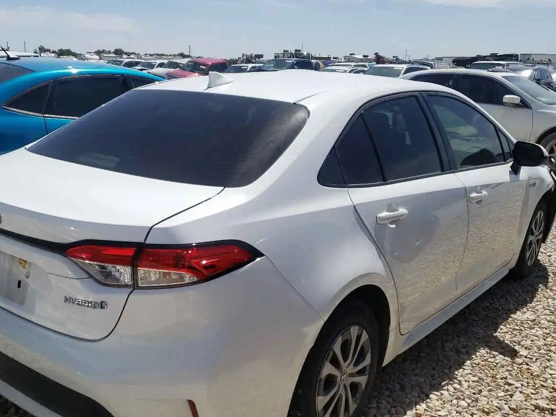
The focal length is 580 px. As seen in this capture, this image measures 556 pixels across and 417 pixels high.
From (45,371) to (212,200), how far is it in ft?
2.75

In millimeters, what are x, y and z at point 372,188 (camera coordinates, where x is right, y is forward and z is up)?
(433, 2684, 89)

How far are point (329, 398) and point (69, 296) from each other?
1.23 metres

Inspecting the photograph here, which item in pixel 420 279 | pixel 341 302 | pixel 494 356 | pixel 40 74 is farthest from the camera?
pixel 40 74

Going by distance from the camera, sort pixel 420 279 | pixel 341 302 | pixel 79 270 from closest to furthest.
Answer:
pixel 79 270 → pixel 341 302 → pixel 420 279

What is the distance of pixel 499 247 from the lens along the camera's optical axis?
157 inches

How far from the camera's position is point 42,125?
15.7ft

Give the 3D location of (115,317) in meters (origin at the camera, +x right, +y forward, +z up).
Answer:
(-0.54, 1.85, -0.36)

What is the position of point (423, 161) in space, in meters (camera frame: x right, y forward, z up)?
(0.78, 3.18, 0.25)

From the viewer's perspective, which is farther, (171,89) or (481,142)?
(481,142)

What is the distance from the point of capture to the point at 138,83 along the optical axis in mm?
5902

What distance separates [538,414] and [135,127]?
2.56 meters

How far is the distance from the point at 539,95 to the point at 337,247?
30.7ft

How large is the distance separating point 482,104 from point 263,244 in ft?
30.9

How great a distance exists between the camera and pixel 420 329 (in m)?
3.17

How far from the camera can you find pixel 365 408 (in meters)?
3.00

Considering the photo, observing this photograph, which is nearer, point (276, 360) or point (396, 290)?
point (276, 360)

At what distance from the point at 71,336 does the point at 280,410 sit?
83 cm

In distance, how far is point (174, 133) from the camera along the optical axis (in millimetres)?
2608

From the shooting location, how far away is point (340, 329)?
7.91ft

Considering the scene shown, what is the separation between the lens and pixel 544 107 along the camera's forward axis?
10.00m

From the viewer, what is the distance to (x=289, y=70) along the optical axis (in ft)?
12.1

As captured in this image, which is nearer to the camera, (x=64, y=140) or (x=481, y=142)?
(x=64, y=140)
